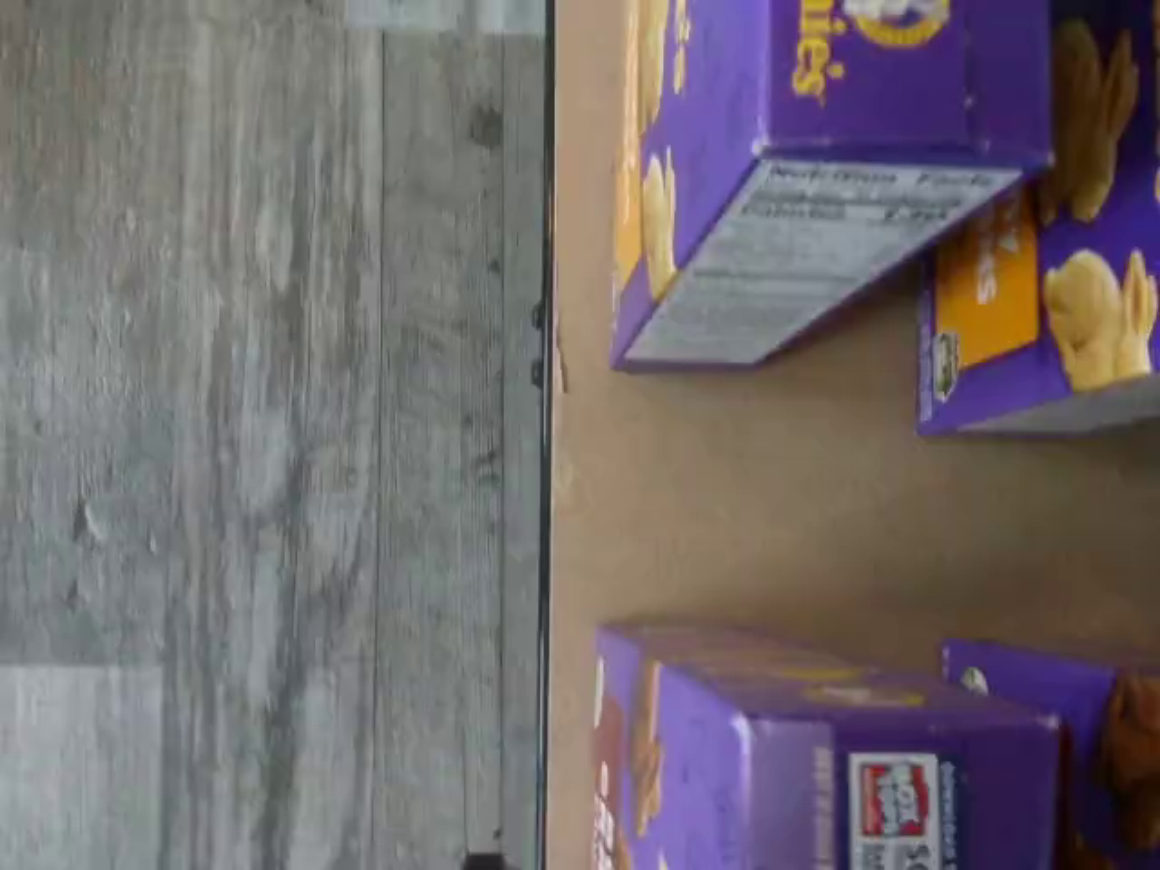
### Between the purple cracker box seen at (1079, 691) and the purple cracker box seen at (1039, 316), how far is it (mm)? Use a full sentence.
The purple cracker box seen at (1039, 316) and the purple cracker box seen at (1079, 691) are 96 mm apart.

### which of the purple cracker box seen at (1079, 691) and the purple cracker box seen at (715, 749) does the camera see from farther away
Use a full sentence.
Of the purple cracker box seen at (1079, 691) and the purple cracker box seen at (715, 749), the one farther from the camera is the purple cracker box seen at (1079, 691).

